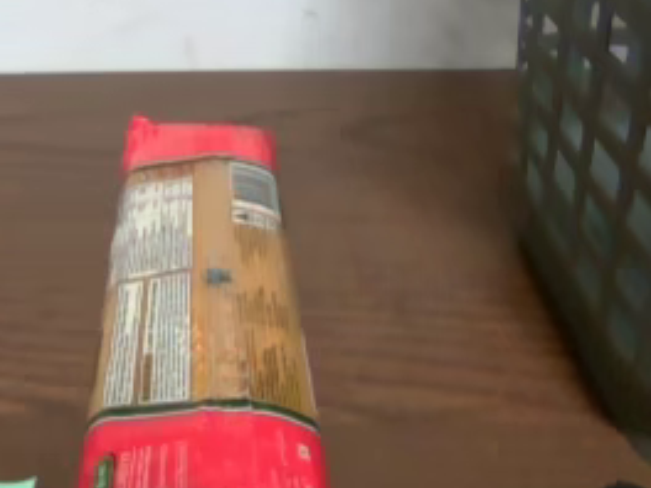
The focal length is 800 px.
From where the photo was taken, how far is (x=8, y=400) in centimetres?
31.7

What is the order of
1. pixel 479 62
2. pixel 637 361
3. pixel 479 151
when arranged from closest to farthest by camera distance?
pixel 637 361
pixel 479 151
pixel 479 62

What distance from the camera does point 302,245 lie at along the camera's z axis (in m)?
0.427

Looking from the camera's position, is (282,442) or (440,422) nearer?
(282,442)

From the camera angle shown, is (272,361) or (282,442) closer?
(282,442)

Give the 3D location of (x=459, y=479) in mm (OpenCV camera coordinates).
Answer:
(48, 87, 307)

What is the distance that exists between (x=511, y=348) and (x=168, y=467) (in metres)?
0.174

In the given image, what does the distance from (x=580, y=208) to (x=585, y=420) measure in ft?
0.275

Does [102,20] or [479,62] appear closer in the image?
[102,20]

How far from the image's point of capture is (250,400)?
0.285 m

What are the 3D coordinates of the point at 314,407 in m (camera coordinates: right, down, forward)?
(-0.006, 0.067, 0.330)

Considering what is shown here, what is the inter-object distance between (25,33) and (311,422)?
423 mm

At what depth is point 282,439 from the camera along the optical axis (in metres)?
0.276

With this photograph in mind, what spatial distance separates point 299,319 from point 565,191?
123 millimetres

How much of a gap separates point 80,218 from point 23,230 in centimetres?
3.2

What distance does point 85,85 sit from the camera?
1.918 feet

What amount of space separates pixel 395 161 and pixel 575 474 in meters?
0.241

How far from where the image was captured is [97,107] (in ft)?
1.814

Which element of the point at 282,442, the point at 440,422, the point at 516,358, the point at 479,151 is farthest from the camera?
the point at 479,151

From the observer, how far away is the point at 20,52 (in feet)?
1.930

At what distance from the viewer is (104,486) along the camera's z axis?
25.1 cm

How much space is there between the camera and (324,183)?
0.480m

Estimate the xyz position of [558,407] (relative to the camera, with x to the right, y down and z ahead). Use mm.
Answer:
(92, 66, 343)
